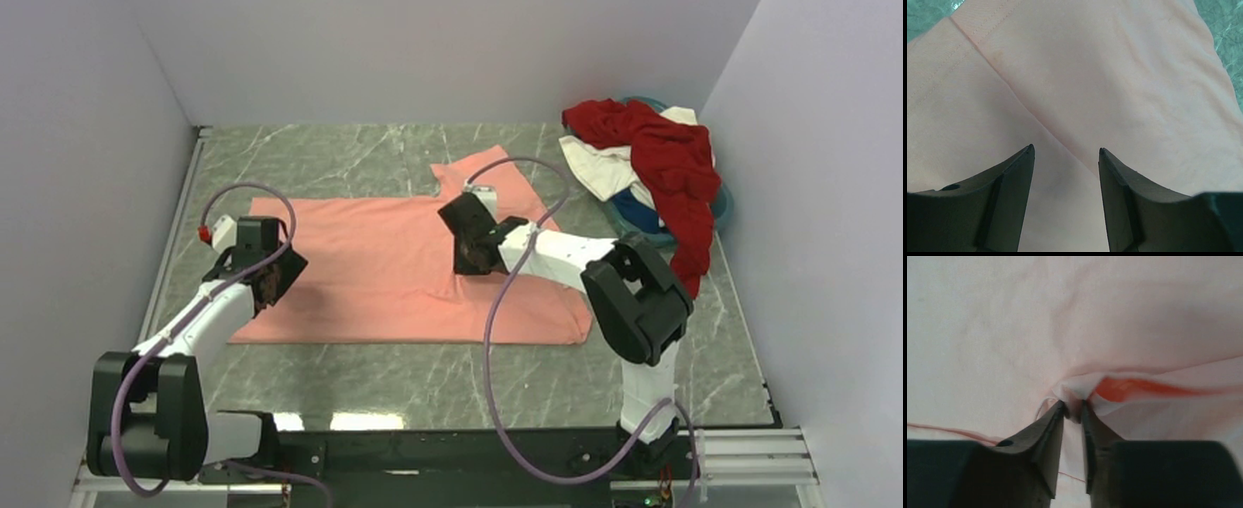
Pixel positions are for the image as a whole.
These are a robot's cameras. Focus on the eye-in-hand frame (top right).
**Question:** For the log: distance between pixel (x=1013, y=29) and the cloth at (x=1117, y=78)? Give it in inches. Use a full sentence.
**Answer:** Measured point to point, pixel (x=1013, y=29) and the cloth at (x=1117, y=78) are 4.2 in apart.

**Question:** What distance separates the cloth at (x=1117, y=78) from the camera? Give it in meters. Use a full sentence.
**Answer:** The range from the camera to the cloth at (x=1117, y=78) is 0.210 m.

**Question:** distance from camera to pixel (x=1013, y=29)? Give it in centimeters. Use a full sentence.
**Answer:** Relative to the camera, pixel (x=1013, y=29) sits at a depth of 16.3 cm.

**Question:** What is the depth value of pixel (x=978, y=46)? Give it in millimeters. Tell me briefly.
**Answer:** In camera coordinates, pixel (x=978, y=46) has a depth of 156 mm.

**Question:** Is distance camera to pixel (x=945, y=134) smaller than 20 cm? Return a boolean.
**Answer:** True

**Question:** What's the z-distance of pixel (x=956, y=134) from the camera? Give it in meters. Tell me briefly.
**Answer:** Pixel (x=956, y=134) appears at a camera distance of 0.166 m.

